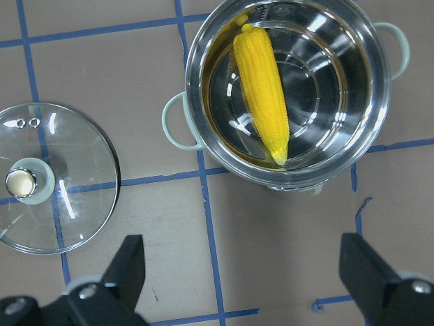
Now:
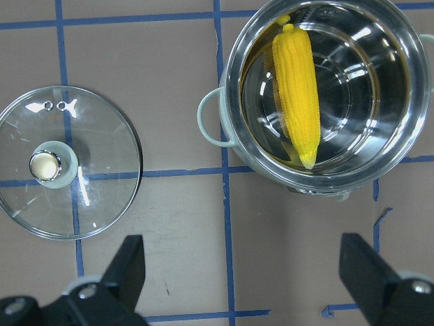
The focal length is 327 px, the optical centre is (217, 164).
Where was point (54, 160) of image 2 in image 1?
[29, 177]
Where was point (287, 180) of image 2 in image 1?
[257, 179]
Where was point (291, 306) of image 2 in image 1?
[279, 302]
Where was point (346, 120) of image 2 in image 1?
[315, 114]
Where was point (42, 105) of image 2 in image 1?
[15, 123]
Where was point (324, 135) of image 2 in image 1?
[295, 131]
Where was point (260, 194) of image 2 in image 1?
[239, 194]
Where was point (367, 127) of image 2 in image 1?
[336, 121]
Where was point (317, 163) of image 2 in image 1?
[288, 158]
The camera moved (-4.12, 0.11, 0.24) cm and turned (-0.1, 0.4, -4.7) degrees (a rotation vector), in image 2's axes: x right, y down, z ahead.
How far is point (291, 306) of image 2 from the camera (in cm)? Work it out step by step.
Match in image 1: (279, 302)
Lens distortion: small
Corrected for the turn = (279, 302) rotated by (0.1, -0.4, 4.7) degrees = (265, 306)
Shift in x = 265 − 291 = -26 px
Pixels from centre = 265 − 217 = 48 px
Depth = (focal length × move right − pixels from centre × move ahead) / shift = (327 × (-4.12) − 48 × 0.24) / (-26) = (-1347.24 − 11.52) / (-26) = -1358.76 / (-26) = 52.3 cm
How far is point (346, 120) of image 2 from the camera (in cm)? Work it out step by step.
Match in image 1: (315, 114)
Lens distortion: small
Corrected for the turn = (315, 114) rotated by (0.1, -0.4, 4.7) degrees = (316, 122)
Shift in x = 316 − 346 = -30 px
Pixels from centre = 316 − 217 = 99 px
Depth = (focal length × move right − pixels from centre × move ahead) / shift = (327 × (-4.12) − 99 × 0.24) / (-30) = (-1347.24 − 23.76) / (-30) = -1371 / (-30) = 45.7 cm
